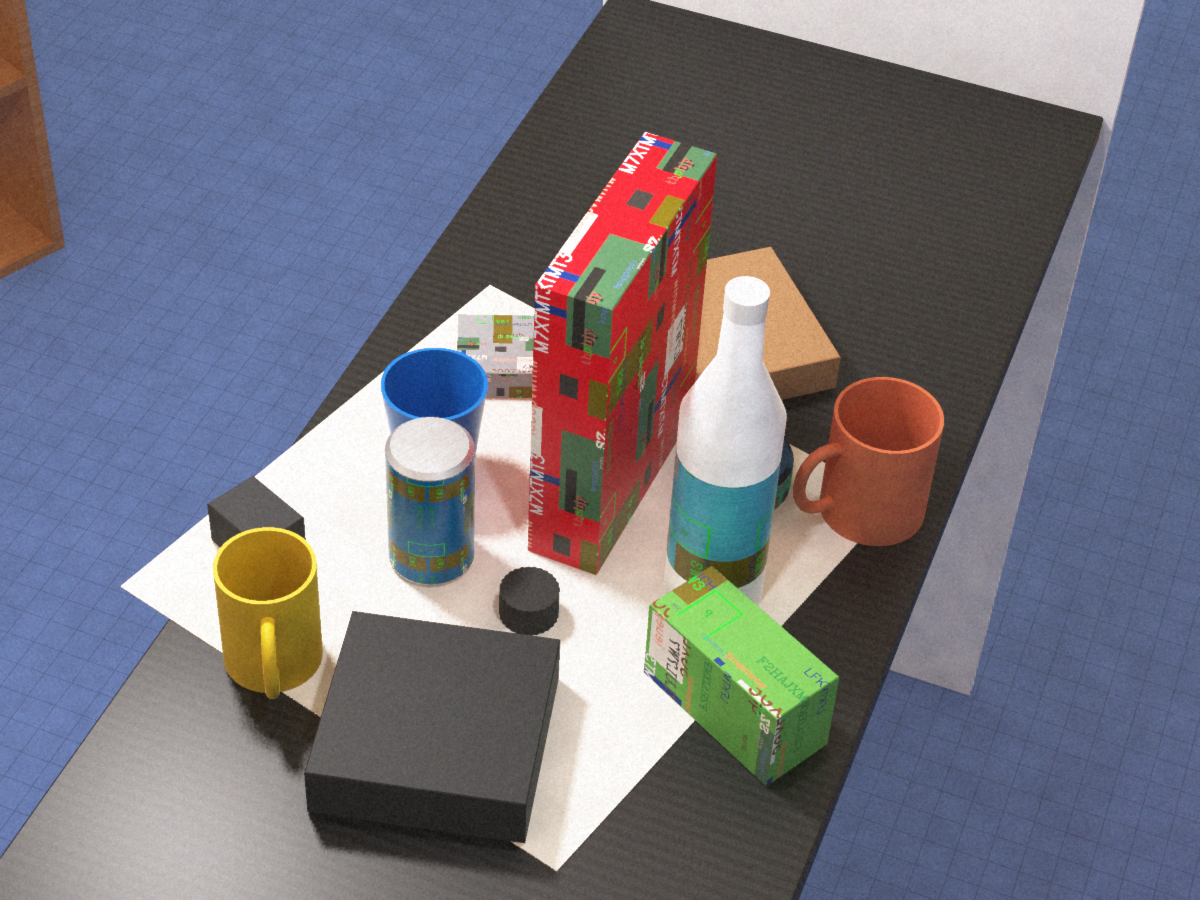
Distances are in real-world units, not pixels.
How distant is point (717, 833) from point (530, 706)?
0.157 m

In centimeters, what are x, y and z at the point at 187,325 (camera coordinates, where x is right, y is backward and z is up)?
(-59.0, -322.3, 17.8)

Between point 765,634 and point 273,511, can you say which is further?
point 273,511

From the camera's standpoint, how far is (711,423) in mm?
1567

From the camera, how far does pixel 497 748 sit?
1.554 metres

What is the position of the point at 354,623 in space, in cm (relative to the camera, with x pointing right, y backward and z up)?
(-17.7, -162.8, -12.5)

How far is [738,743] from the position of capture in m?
1.600

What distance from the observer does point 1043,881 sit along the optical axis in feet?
8.568

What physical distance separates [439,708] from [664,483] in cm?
32.0

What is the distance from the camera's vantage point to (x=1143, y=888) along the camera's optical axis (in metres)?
2.610

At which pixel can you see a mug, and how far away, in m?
(871, 477), 1.714 m

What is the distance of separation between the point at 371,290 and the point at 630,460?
163.5 centimetres

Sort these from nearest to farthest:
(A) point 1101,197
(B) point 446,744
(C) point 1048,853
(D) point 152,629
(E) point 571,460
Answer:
1. (B) point 446,744
2. (E) point 571,460
3. (C) point 1048,853
4. (D) point 152,629
5. (A) point 1101,197

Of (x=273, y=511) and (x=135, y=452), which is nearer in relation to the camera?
(x=273, y=511)

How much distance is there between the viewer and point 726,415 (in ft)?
5.120

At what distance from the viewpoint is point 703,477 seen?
1596 millimetres

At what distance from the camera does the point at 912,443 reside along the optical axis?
70.16 inches

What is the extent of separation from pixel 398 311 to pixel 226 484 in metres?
1.127
